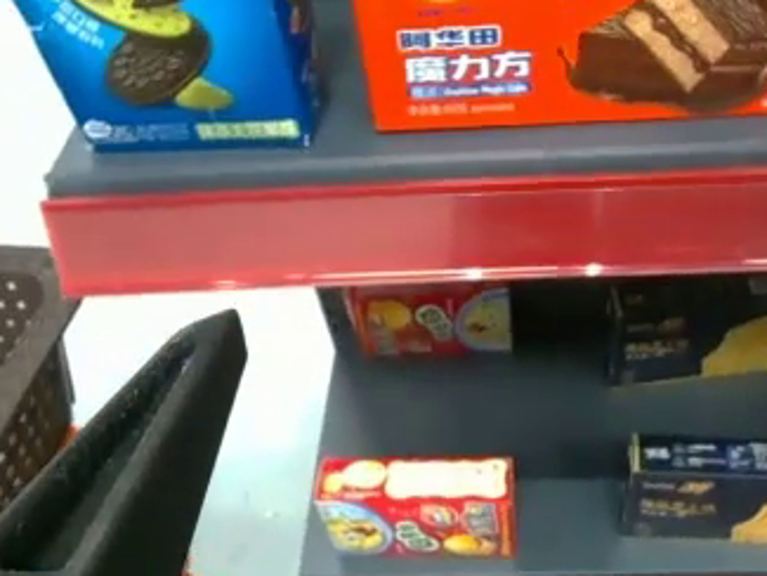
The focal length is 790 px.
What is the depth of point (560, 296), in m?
0.84
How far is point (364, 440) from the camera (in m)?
0.75
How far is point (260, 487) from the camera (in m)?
1.35
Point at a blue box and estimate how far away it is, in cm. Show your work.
Location: (175, 34)
Opposite edges: (43, 53), (312, 53)
Apparent size = 312 - 43 = 269 px
True size ~ 9.7 cm
Distance = focal length * true size / apparent size = 790 * 9.7 / 269 = 28.5 cm
